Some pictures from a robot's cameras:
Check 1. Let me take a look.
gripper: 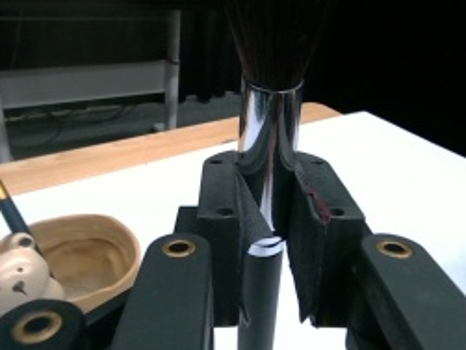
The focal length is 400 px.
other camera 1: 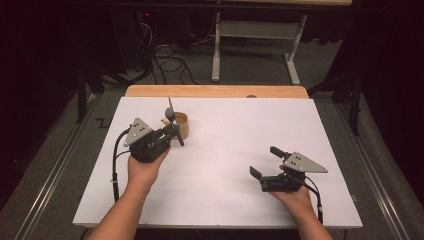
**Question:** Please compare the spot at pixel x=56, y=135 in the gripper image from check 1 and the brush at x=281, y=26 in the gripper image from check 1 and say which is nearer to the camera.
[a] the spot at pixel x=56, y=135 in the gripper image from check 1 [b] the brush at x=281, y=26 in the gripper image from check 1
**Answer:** b

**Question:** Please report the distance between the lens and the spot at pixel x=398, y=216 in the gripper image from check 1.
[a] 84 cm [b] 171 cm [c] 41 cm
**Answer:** c

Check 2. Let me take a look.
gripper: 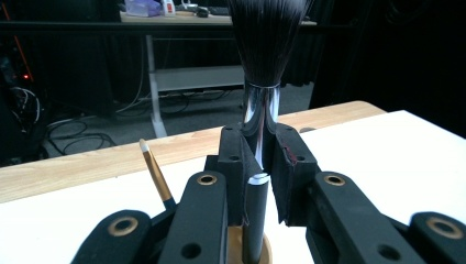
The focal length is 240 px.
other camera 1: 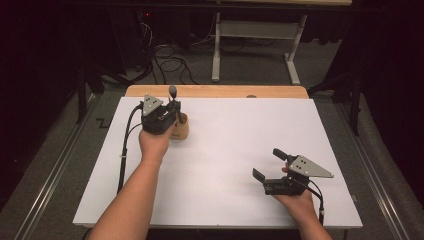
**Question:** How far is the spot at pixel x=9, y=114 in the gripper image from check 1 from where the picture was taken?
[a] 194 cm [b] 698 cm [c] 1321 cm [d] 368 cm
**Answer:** a

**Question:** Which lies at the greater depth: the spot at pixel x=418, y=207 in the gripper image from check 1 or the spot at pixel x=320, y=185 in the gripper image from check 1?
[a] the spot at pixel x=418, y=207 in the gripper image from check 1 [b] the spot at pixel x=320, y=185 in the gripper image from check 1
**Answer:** a

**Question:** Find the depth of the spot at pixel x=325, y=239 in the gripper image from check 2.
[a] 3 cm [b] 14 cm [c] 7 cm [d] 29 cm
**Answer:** c

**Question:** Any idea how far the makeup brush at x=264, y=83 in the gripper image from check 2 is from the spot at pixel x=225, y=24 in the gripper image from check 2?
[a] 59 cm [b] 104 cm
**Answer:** b

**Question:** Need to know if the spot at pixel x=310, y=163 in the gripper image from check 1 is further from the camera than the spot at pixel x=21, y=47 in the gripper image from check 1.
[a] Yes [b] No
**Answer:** b

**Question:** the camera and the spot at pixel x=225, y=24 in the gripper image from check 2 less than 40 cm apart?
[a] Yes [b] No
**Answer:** b

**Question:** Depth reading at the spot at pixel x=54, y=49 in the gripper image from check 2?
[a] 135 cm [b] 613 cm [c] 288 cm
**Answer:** a

